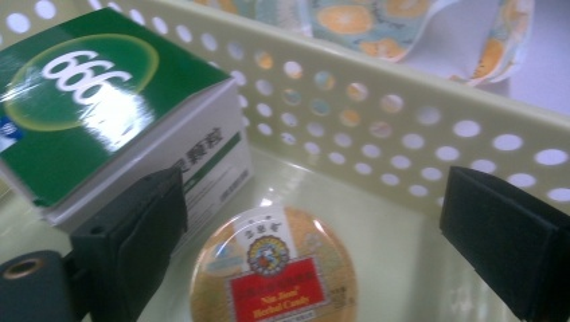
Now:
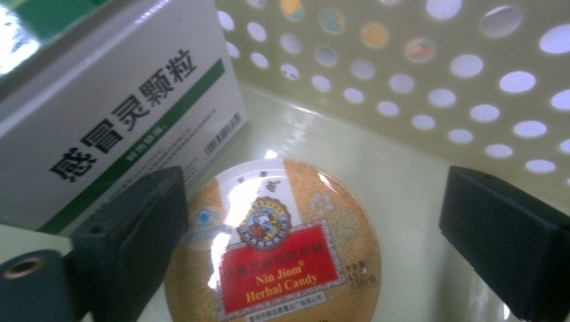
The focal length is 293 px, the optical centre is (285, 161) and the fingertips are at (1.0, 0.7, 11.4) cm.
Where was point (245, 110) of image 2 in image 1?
[252, 167]
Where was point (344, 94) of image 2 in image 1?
[330, 156]
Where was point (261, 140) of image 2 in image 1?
[264, 190]
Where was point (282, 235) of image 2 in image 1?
[282, 265]
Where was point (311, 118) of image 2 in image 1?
[303, 174]
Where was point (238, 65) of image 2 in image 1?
[249, 131]
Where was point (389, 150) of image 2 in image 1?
[366, 201]
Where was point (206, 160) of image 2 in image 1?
[220, 205]
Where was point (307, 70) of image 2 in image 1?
[301, 138]
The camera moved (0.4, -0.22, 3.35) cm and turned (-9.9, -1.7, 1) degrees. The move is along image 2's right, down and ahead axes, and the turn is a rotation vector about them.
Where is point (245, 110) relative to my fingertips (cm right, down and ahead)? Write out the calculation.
Same point in image 1: (252, 167)
Lens distortion: small
With the camera's turn undone = (252, 167) rotated by (9.9, 1.7, -1) degrees = (260, 117)
Disparity in x = 260 − 245 = 15 px
Pixels from centre = 260 − 285 = -25 px
Depth = (focal length × move right − pixels from centre × move ahead) / disparity = (293 × 0.4 − (-25) × 3.35) / 15 = (117.2 − (-83.75)) / 15 = 200.95 / 15 = 13.4 cm
Right of the camera = (x − centre x) × depth / focal length = (245 − 285) × 13.4 / 293 = -1.8 cm
Down from the camera = (y − centre y) × depth / focal length = (110 − 161) × 13.4 / 293 = -2.3 cm
Offset = (right, down, depth) − fingertips = (-1.8, -2.3, 13.4) − (1.0, 0.7, 11.4) = (-2.8, -3.0, 2.0) cm
Is that point where the fingertips would close? no
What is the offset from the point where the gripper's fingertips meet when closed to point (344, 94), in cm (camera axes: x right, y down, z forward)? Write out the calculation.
Same point in image 1: (330, 156)
Lens distortion: small
With the camera's turn undone = (330, 156) rotated by (9.9, 1.7, -1) degrees = (339, 104)
Disparity in y = 104 − 94 = 10 px
Pixels from centre = 104 − 161 = -57 px
Depth = (focal length × move down − pixels from centre × move ahead) / disparity = (293 × (-0.22) − (-57) × 3.35) / 10 = (-64.46 − (-190.95)) / 10 = 126.49 / 10 = 12.6 cm
Right of the camera = (x − centre x) × depth / focal length = (344 − 285) × 12.6 / 293 = 2.5 cm
Down from the camera = (y − centre y) × depth / focal length = (94 − 161) × 12.6 / 293 = -2.9 cm
Offset = (right, down, depth) − fingertips = (2.5, -2.9, 12.6) − (1.0, 0.7, 11.4) = (1.5, -3.6, 1.2) cm
Is that point where the fingertips would close? no
